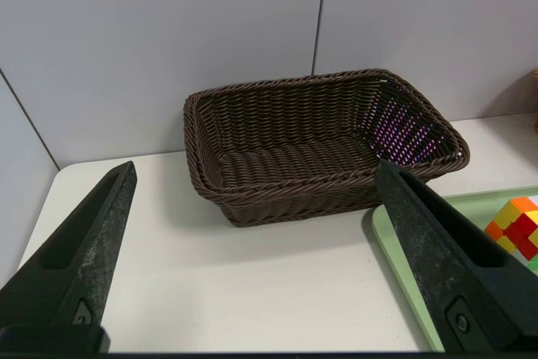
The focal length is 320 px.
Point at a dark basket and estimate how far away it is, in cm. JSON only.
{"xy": [309, 144], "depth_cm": 49.0}
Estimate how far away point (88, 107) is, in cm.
44.9
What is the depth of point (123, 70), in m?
0.418
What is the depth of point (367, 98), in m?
0.465
